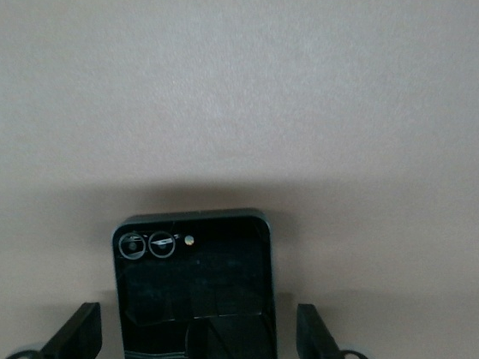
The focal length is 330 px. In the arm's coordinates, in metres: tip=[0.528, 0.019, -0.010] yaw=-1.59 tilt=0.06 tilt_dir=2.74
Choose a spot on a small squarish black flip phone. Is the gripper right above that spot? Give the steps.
Small squarish black flip phone: at (195, 307)
Going straight down, the gripper lands at: (199, 311)
Gap right in the image ≈ 0.001 m
Gap up in the image ≈ 0.013 m
Image right, in the arm's axes = (cos(yaw), sin(yaw)) = (cos(-1.59), sin(-1.59)) = (-0.019, -1.000)
Image up, in the arm's axes = (-sin(yaw), cos(yaw)) = (1.000, -0.019)
Move = gap right × image right + gap up × image up = 0.001 × (-0.019, -1.000) + 0.013 × (1.000, -0.019) = (0.013, -0.001) m
Target = tip + move = (0.528, 0.019) + (0.013, -0.001) = (0.541, 0.018) m
Length of the move = √(0.013² + (-0.001)²) = 0.013 m
Lined up (within 0.02 m)? 0.013 < 0.02, so yes
